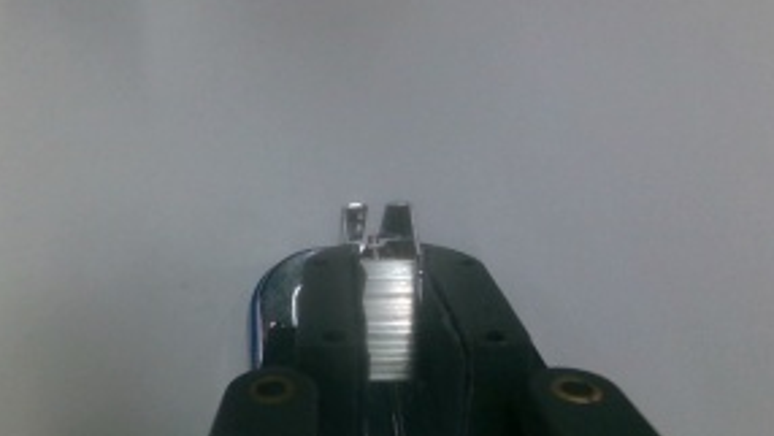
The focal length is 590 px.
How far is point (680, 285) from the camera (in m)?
0.160
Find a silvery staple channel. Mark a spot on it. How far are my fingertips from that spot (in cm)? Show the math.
Where the fingertips would meet: pixel (381, 293), depth ≈ 11.2 cm
Silvery staple channel: pixel (388, 329), depth ≈ 9.4 cm
Ahead = object depth - fingertip depth = 9.4 - 11.2 = -1.8 cm
Right of the fingertips ≈ 0.0 cm
Down from the fingertips ≈ 0.5 cm
Straight-line distance = sqrt(ahead^2 + right^2 + down^2) = sqrt((-1.8)^2 + 0.0^2 + 0.5^2) = 1.9 cm
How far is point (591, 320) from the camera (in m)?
0.154
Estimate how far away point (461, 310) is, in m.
0.083
